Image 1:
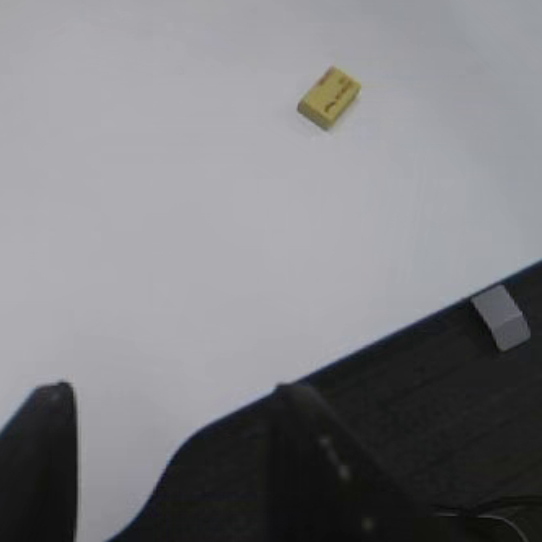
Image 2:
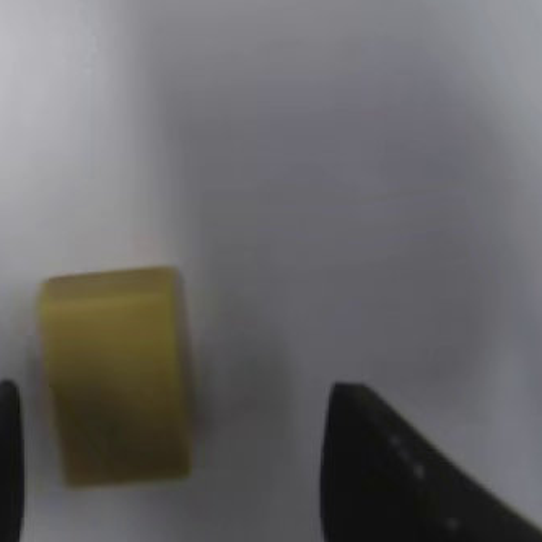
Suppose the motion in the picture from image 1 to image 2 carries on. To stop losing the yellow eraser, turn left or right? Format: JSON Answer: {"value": "left"}
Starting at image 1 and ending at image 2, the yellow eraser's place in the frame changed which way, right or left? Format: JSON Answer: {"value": "left"}
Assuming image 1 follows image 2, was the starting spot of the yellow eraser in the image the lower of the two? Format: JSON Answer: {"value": "yes"}
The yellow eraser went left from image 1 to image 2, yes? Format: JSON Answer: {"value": "yes"}
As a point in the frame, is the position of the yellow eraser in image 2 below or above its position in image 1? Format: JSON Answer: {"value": "below"}
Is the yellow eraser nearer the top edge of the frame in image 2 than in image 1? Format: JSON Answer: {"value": "no"}
